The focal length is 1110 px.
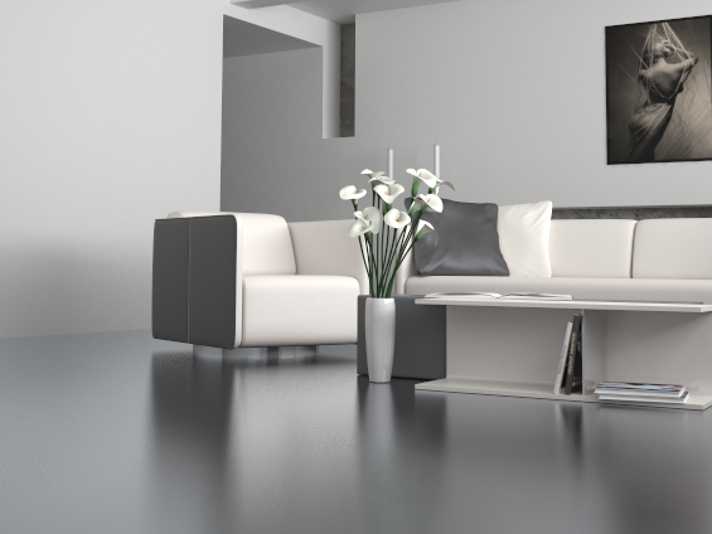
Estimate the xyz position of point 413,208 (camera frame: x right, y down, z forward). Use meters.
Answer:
(0.21, -0.22, 4.12)

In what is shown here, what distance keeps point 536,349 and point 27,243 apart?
3.46 meters

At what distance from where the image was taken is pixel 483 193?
847 cm

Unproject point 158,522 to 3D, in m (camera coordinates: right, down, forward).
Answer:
(-0.33, 0.43, 1.89)

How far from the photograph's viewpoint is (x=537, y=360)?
4.07 meters

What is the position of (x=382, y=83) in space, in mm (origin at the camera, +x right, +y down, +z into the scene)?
(214, -1483, 8906)

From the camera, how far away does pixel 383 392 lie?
387 centimetres

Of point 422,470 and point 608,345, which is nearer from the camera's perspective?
point 422,470

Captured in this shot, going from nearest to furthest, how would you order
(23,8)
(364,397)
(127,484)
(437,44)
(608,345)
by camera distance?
(127,484) → (364,397) → (608,345) → (23,8) → (437,44)

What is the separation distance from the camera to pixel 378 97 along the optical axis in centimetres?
892

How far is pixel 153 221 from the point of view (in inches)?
289

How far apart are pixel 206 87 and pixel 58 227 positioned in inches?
69.4

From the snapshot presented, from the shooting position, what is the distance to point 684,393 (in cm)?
369

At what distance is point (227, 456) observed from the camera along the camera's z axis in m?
2.54

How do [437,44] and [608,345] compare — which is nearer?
[608,345]

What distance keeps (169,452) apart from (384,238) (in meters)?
6.39

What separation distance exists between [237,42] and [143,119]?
6.66ft

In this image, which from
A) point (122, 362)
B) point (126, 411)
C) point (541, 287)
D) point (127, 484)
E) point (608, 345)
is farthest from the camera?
point (541, 287)

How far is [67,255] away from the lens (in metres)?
6.65

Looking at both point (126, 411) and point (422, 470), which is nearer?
point (422, 470)

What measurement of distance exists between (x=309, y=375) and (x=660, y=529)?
101 inches

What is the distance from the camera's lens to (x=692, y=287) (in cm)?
534

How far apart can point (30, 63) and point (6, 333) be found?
157cm
